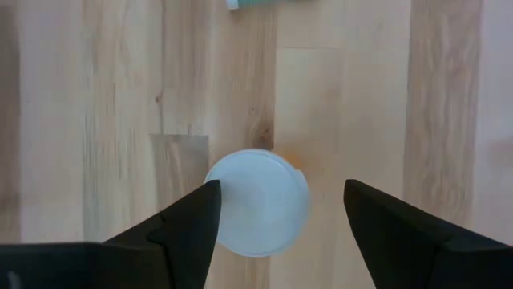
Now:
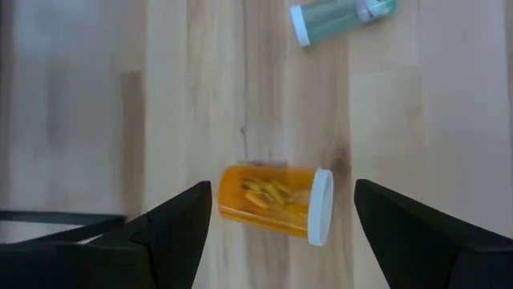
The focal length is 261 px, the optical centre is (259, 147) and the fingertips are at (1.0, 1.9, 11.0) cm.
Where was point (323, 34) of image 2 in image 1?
[253, 2]
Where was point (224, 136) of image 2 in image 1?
[134, 105]
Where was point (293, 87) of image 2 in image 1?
[218, 55]
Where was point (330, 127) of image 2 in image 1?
[256, 100]
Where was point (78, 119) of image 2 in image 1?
out of view
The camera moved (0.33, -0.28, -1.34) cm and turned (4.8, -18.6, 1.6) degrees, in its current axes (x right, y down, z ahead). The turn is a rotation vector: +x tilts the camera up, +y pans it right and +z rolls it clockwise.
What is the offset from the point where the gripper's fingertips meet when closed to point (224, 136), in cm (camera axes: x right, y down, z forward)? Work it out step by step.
Same point in image 1: (134, 105)
Lens distortion: small
Without the rotation = (134, 105) rotated by (-4.8, 18.6, -1.6) degrees = (227, 132)
Shift in y = 132 - 136 = -4 px, too small to triangulate
Estimated depth: about 21.0 cm
Right of the camera = (x - centre x) * depth / focal length = (224 - 259) * 21.0 / 261 = -2.8 cm
Down from the camera = (y - centre y) * depth / focal length = (136 - 147) * 21.0 / 261 = -0.9 cm
Offset = (right, down, depth) - fingertips = (-2.8, -0.9, 21.0) - (1.0, 1.9, 11.0) = (-3.8, -2.8, 10.0) cm
Between the fingers? no
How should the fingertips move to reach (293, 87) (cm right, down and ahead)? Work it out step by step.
Same point in image 1: (218, 55)
Lens distortion: small
Without the rotation = (218, 55) rotated by (-4.8, 18.6, -1.6) degrees = (301, 79)
Shift in x = 301 - 293 = 8 px, too small to triangulate
Estimated depth: about 19.2 cm
Right of the camera = (x - centre x) * depth / focal length = (293 - 259) * 19.2 / 261 = 2.5 cm
Down from the camera = (y - centre y) * depth / focal length = (87 - 147) * 19.2 / 261 = -4.4 cm
Offset = (right, down, depth) - fingertips = (2.5, -4.4, 19.2) - (1.0, 1.9, 11.0) = (1.5, -6.3, 8.2) cm
Between the fingers? no
